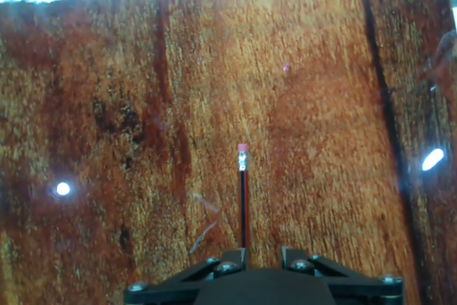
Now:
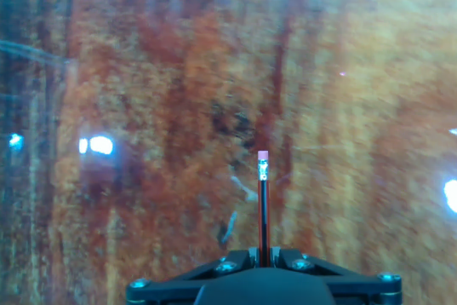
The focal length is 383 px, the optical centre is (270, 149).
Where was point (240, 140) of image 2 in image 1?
[128, 136]
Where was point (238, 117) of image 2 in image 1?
[124, 111]
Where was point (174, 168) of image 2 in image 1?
[62, 177]
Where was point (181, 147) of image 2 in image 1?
[67, 154]
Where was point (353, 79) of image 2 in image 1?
[238, 54]
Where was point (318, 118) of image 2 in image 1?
[208, 100]
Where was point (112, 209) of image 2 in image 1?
[3, 232]
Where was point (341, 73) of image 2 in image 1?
[225, 50]
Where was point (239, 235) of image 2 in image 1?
[143, 236]
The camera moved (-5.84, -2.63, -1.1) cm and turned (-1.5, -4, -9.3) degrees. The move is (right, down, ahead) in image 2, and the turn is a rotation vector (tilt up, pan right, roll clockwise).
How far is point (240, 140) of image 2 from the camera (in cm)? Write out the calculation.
In image 1: (128, 136)
Lens distortion: small
Without the rotation = (128, 136) rotated by (1.5, 4, 9.3) degrees = (162, 106)
Parallax in x = 162 − 240 = -78 px
Pixels from centre = 162 − 270 = -108 px
Depth = (focal length × move right − pixels from centre × move ahead) ÷ parallax = (383 × (-5.84) − (-108) × (-1.1)) ÷ (-78) = (-2236.72 − 118.8) ÷ (-78) = -2355.52 ÷ (-78) = 30.2 cm
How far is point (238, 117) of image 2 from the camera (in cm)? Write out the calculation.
In image 1: (124, 111)
Lens distortion: small
Without the rotation = (124, 111) rotated by (1.5, 4, 9.3) degrees = (162, 81)
Parallax in x = 162 − 238 = -76 px
Pixels from centre = 162 − 270 = -108 px
Depth = (focal length × move right − pixels from centre × move ahead) ÷ parallax = (383 × (-5.84) − (-108) × (-1.1)) ÷ (-76) = (-2236.72 − 118.8) ÷ (-76) = -2355.52 ÷ (-76) = 31.0 cm
